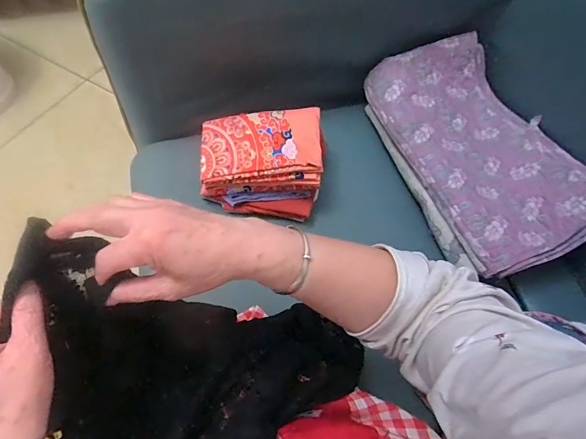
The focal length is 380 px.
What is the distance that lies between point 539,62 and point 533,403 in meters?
0.54

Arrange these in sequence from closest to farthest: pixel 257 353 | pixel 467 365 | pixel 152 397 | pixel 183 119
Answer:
pixel 467 365 < pixel 152 397 < pixel 257 353 < pixel 183 119

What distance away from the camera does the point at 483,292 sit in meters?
0.33

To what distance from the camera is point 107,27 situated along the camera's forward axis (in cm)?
52.9

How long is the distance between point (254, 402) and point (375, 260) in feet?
0.71

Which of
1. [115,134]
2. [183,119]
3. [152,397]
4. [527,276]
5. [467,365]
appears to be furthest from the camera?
[115,134]

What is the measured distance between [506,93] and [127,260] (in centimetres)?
77.4

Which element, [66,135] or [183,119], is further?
[66,135]

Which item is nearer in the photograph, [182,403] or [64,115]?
[182,403]

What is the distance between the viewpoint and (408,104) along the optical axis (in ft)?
2.24

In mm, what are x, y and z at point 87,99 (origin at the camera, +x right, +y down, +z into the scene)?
(-688, -403, 1219)

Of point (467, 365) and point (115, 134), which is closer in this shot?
point (467, 365)

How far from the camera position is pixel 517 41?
0.67 m

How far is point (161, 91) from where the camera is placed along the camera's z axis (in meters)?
0.62

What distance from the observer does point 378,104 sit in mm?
705

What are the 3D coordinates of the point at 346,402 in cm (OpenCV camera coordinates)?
(6.2, 21.9, 46.1)

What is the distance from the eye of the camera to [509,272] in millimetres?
590

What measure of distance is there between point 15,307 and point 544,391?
0.36 m

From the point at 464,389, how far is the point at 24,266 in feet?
1.12

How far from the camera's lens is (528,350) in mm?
259

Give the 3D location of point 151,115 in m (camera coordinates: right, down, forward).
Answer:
(-0.253, -0.185, 0.656)

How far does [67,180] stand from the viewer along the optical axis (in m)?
1.07

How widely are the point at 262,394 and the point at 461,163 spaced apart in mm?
486
